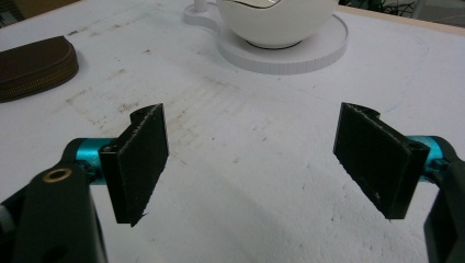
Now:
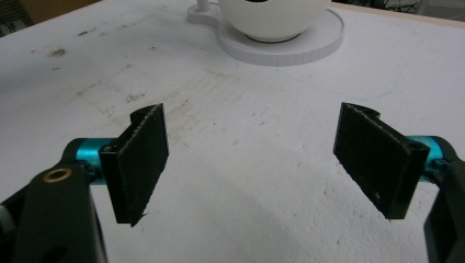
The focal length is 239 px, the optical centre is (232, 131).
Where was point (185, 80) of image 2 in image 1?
[182, 88]
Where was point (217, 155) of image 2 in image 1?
[217, 174]
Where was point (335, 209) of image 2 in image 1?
[343, 240]
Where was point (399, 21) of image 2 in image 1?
[404, 27]
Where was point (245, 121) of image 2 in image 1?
[245, 136]
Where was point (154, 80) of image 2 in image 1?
[148, 87]
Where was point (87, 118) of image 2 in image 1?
[76, 130]
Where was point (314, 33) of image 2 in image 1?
[317, 39]
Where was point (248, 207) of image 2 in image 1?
[250, 236]
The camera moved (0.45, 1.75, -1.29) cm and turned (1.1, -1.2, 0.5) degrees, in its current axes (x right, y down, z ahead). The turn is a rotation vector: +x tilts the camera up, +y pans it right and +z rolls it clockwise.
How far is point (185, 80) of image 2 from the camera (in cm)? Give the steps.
Same point in image 1: (182, 88)
Lens distortion: small
Corrected for the turn = (182, 88) rotated by (-1.1, 1.2, -0.5) degrees = (187, 93)
Disparity in y = 93 − 80 = 13 px
Pixels from centre = 93 − 131 = -38 px
Depth = (focal length × move down − pixels from centre × move ahead) ÷ disparity = (239 × 1.75 − (-38) × (-1.29)) ÷ 13 = (418.25 − 49.02) ÷ 13 = 369.23 ÷ 13 = 28.4 cm
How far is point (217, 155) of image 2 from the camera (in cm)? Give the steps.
Same point in image 1: (217, 174)
Lens distortion: small
Corrected for the turn = (217, 174) rotated by (-1.1, 1.2, -0.5) degrees = (222, 179)
Disparity in y = 179 − 155 = 24 px
Pixels from centre = 179 − 131 = 48 px
Depth = (focal length × move down − pixels from centre × move ahead) ÷ disparity = (239 × 1.75 − 48 × (-1.29)) ÷ 24 = (418.25 − (-61.92)) ÷ 24 = 480.17 ÷ 24 = 20.0 cm
